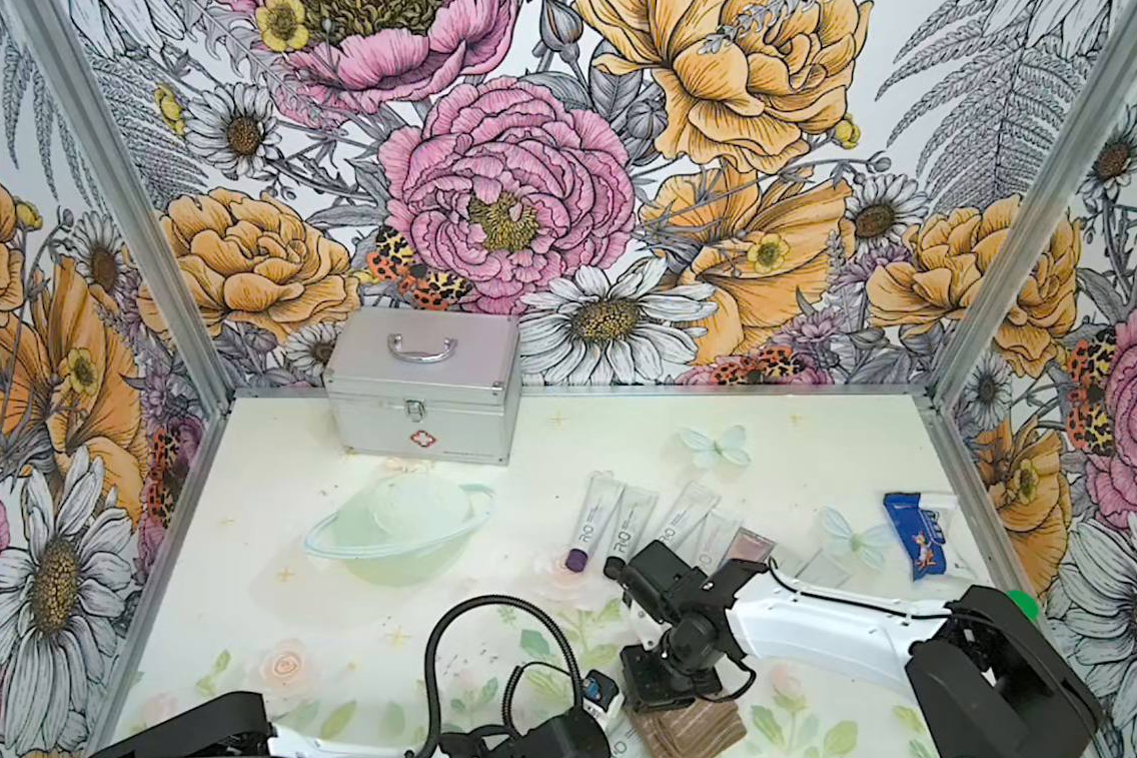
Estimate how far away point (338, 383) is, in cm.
104.3
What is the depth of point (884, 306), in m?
1.158
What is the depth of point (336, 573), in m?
1.026
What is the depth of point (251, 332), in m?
1.191
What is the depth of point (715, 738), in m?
0.869
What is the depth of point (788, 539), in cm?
105.6
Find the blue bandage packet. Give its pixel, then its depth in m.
(918, 529), 1.030 m
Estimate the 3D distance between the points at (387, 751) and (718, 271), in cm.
81.1
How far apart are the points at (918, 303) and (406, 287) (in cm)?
77.1
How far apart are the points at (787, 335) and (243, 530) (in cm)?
86.5
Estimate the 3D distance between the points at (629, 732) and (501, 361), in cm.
51.2
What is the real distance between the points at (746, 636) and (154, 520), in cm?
85.5
